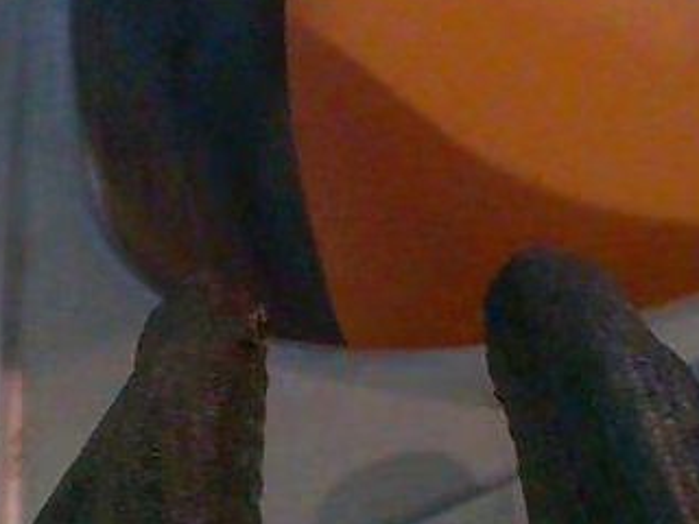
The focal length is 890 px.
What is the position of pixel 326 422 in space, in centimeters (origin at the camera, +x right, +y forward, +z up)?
(-0.4, 13.8, -2.5)

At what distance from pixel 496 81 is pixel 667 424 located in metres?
0.23

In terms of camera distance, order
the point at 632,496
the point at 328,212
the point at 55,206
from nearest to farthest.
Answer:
1. the point at 632,496
2. the point at 55,206
3. the point at 328,212

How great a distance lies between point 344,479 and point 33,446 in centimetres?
6.3

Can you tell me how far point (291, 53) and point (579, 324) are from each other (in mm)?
297

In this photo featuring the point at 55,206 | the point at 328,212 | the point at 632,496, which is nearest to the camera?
the point at 632,496

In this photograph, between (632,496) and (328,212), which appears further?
(328,212)

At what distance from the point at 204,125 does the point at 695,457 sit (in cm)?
29.6

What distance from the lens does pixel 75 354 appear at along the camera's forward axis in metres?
0.17

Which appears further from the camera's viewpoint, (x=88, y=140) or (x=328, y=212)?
(x=328, y=212)

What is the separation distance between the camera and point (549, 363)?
0.265 feet

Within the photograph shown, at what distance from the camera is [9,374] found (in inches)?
6.76

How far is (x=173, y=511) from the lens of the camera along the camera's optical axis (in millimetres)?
64

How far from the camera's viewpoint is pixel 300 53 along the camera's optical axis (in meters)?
0.35

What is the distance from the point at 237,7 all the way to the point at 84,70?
0.493 feet

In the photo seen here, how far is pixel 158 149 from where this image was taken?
280 mm

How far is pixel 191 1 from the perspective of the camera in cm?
37.6

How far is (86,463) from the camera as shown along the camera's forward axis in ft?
0.23

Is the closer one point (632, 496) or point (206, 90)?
point (632, 496)

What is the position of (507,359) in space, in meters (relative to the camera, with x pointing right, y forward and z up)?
(0.016, 0.092, -0.010)

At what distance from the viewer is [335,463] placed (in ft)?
0.43

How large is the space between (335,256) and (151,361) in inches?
10.98

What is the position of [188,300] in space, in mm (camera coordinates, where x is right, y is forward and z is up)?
(-17, 93, -4)
